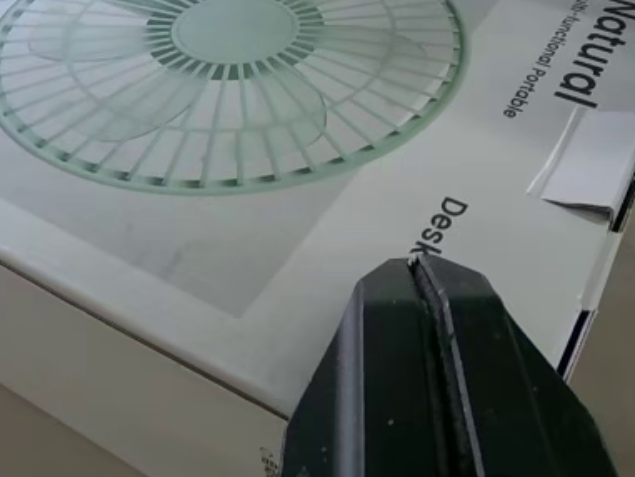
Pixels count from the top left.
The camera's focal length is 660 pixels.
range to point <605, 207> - 4.5 in.
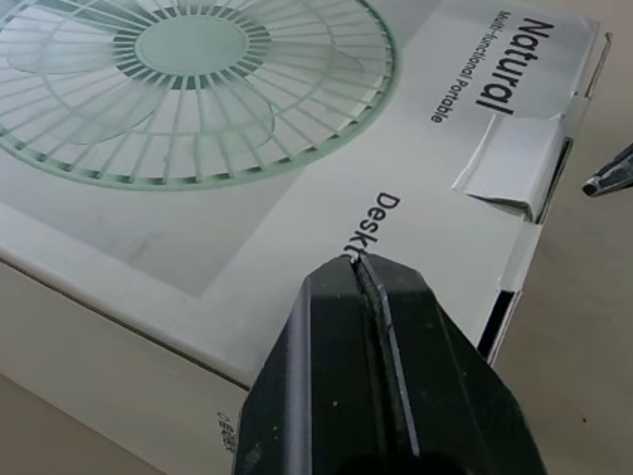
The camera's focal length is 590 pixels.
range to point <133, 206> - 4.6 in.
